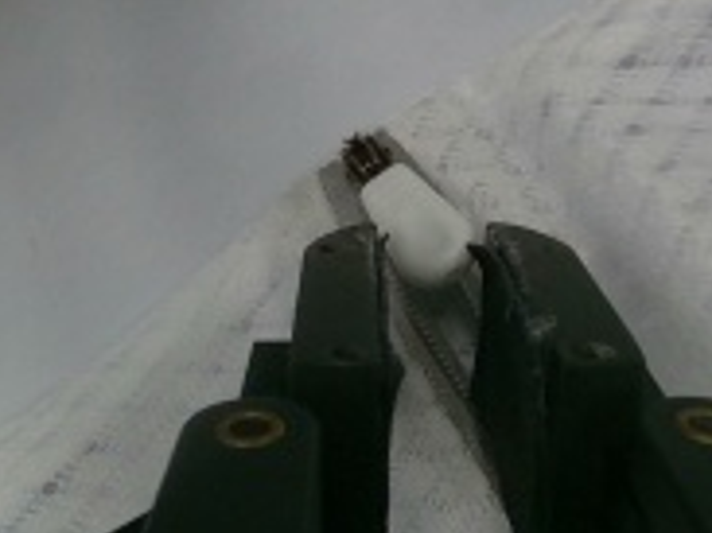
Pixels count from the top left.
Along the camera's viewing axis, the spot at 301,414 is 7 cm out.
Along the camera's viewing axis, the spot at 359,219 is 11 cm out.
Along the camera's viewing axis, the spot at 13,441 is 13 cm out.
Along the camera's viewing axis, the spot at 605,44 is 12 cm out.
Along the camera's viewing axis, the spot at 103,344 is 13 cm out.
